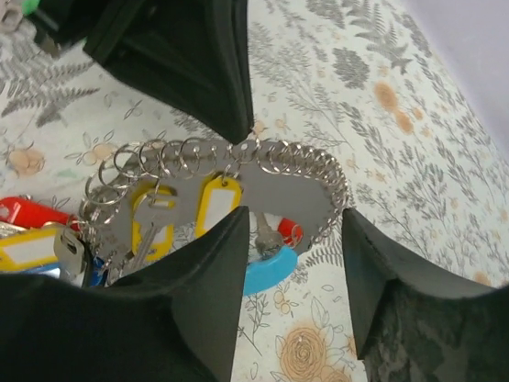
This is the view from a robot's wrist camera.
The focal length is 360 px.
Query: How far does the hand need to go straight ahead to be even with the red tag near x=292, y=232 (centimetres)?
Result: 4.8 centimeters
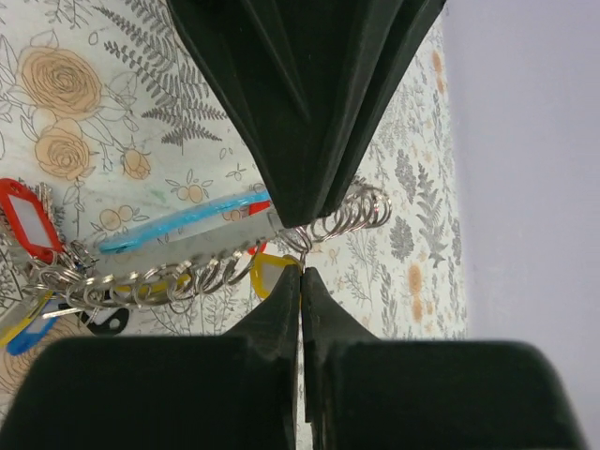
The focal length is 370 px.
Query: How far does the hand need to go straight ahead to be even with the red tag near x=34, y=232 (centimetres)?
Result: 3.3 centimeters
